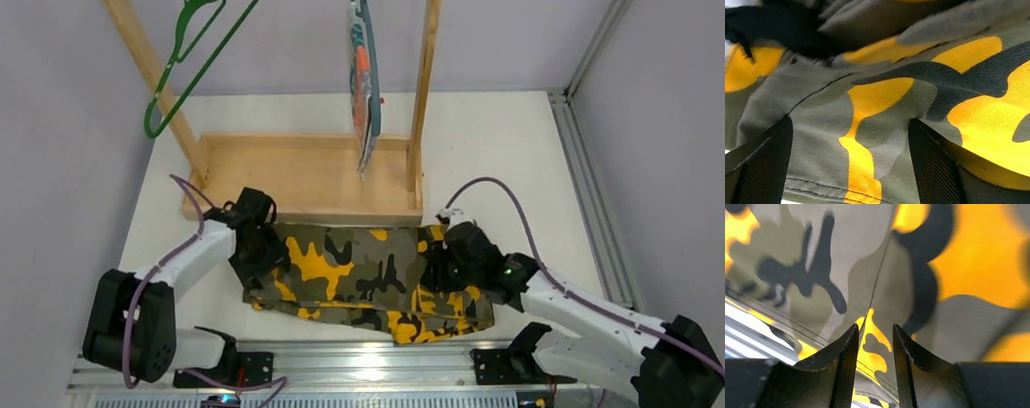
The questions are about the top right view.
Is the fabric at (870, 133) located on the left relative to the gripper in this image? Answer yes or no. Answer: no
